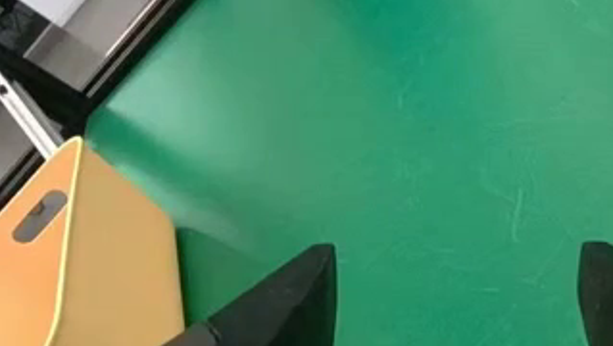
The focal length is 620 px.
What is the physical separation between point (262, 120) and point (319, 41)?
6.4cm

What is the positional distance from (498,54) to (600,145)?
3.16 inches

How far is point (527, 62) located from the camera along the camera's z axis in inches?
9.84

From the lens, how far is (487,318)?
0.202 meters

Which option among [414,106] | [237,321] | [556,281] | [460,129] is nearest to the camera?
[237,321]

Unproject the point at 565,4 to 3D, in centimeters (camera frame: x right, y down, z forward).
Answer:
(11.0, -7.2, 25.0)

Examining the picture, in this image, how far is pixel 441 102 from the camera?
0.920 feet

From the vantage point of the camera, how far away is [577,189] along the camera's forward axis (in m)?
0.199

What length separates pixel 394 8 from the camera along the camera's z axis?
362mm

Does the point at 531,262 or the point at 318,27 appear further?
the point at 318,27

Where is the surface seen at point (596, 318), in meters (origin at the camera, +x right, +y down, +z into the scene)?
(0.045, 0.023, 0.091)

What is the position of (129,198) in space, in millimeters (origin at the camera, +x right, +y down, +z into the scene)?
(-101, 15, 382)

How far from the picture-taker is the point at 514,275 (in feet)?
0.662

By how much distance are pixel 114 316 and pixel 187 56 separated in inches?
14.87

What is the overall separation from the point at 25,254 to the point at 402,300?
0.300 m

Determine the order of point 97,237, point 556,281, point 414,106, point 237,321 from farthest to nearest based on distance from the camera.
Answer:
point 97,237 → point 414,106 → point 556,281 → point 237,321

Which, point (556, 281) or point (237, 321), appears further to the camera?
point (556, 281)

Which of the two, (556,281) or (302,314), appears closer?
(302,314)

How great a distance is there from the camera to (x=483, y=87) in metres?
0.263

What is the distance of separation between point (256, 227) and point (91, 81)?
1.670ft

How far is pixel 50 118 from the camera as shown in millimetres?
755

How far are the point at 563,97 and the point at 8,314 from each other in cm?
37.2

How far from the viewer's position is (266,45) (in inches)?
18.95
